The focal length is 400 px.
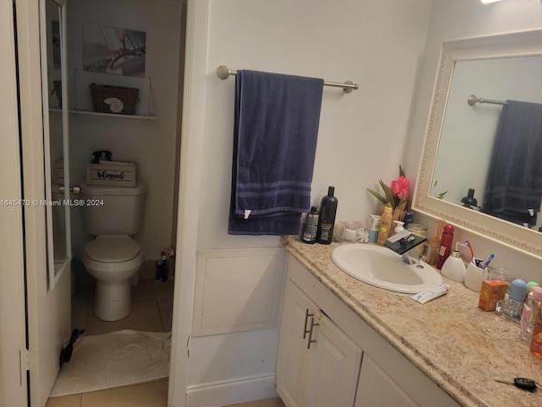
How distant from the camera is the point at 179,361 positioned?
6.17 feet

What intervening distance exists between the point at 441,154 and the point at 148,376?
188 cm

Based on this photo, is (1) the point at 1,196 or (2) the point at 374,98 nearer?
(1) the point at 1,196

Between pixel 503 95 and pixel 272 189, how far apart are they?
97 cm

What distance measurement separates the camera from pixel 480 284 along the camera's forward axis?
1480mm

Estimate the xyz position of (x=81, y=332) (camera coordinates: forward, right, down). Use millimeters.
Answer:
(2456, -1153, 781)

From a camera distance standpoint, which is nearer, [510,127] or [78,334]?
[510,127]

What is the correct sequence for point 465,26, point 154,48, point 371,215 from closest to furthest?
point 465,26 → point 371,215 → point 154,48

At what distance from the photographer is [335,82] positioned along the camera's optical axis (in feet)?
5.91

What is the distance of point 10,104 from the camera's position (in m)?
1.49

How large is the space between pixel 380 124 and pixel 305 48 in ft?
1.69

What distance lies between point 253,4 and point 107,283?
1907 mm

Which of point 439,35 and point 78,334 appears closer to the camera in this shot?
point 439,35

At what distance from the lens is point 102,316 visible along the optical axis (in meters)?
2.64

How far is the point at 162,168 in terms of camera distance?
10.1ft

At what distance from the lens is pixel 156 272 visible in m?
3.27

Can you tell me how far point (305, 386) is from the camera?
1687 mm

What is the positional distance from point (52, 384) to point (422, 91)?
7.59 feet

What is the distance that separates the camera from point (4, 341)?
166cm

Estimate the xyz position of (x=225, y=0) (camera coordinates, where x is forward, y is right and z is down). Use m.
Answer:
(1.57, -0.18, -0.79)

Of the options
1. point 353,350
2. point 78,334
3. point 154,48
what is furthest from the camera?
point 154,48

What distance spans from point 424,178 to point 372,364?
96 cm

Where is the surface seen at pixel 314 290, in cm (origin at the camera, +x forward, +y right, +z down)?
(162, 18, 35)
